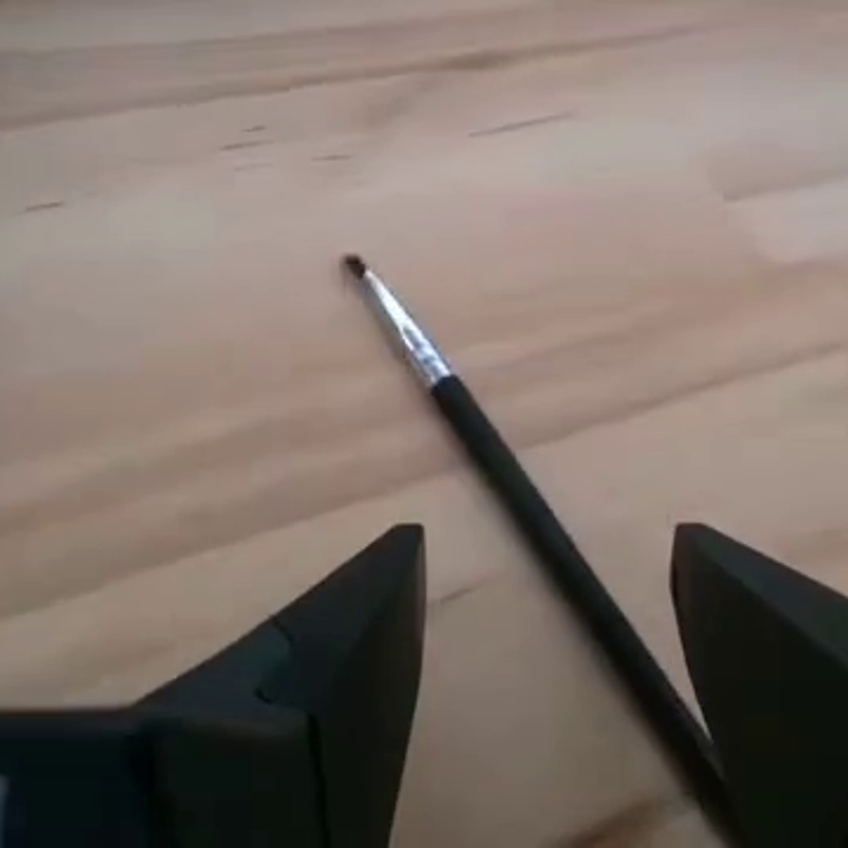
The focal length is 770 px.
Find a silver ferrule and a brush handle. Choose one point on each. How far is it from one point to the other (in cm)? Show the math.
Silver ferrule: at (422, 356), depth ≈ 15.1 cm
Brush handle: at (663, 710), depth ≈ 12.1 cm
Gap across the image ≈ 7.2 cm
Depth gap = 15.1 - 12.1 = 3.0 cm
Straight-line distance = sqrt(gap across the image^2 + depth gap^2) = sqrt(7.2^2 + 3.0^2) = 7.8 cm
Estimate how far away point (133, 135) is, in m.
0.173
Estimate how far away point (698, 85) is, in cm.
22.1
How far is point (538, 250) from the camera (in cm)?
17.4
